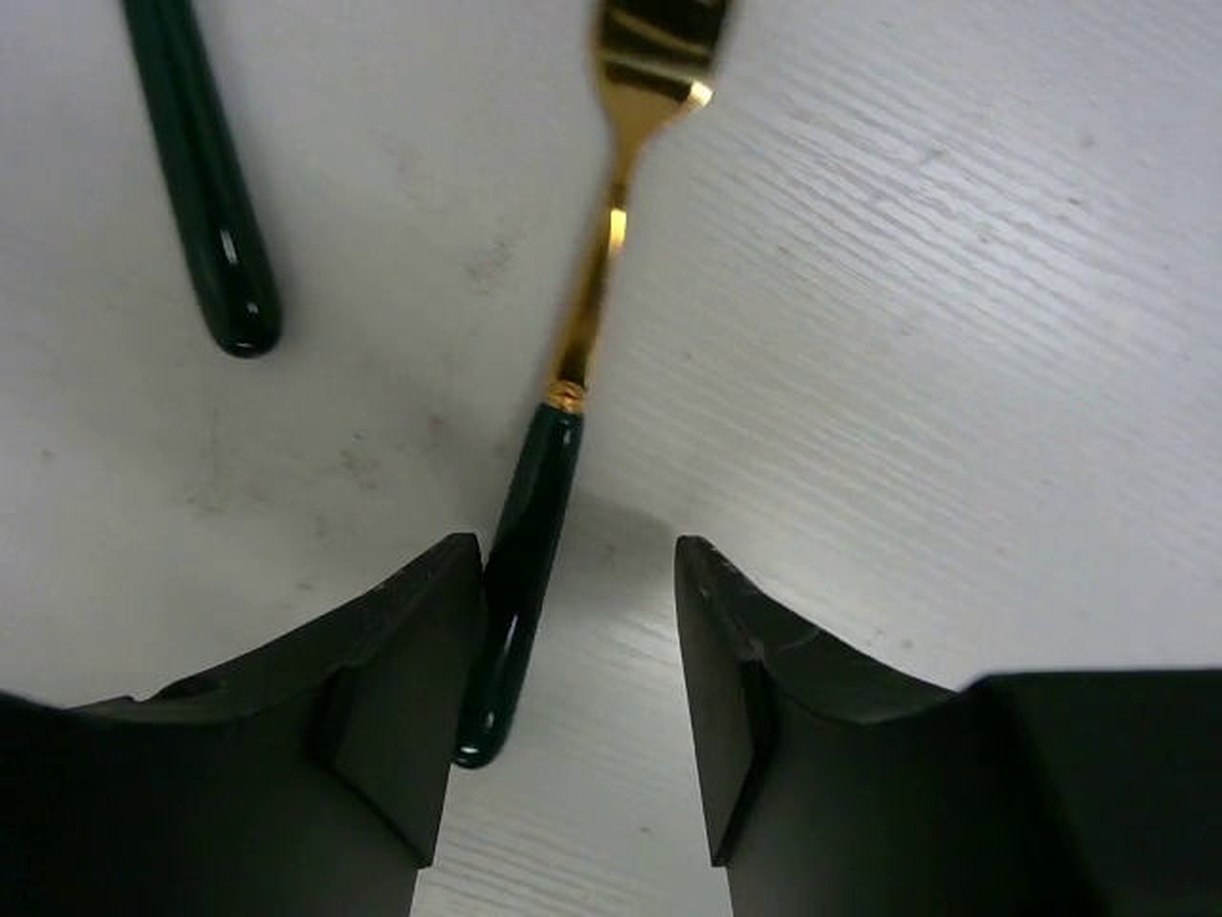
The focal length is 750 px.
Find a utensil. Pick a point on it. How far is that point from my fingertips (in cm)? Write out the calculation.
Where the fingertips would meet: pixel (586, 551), depth ≈ 14.9 cm
Utensil: pixel (214, 214), depth ≈ 13.2 cm
Ahead = object depth − fingertip depth = 13.2 − 14.9 = -1.7 cm
Right of the fingertips ≈ -6.6 cm
Down from the fingertips ≈ -6.2 cm
Total distance = √(ahead² + right² + down²) = √((-1.7)² + (-6.6)² + (-6.2)²) = 9.2 cm
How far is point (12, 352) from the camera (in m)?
0.146
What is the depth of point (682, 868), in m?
0.185
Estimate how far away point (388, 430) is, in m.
0.152
